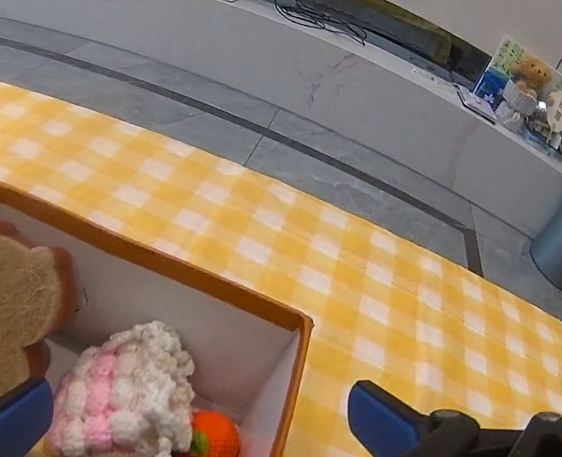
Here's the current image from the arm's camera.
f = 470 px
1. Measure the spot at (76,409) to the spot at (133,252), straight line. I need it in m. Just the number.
0.085
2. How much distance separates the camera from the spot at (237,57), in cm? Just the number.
151.6
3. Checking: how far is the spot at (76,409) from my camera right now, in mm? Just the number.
204
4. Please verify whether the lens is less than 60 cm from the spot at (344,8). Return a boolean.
False
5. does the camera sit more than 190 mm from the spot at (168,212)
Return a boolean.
True
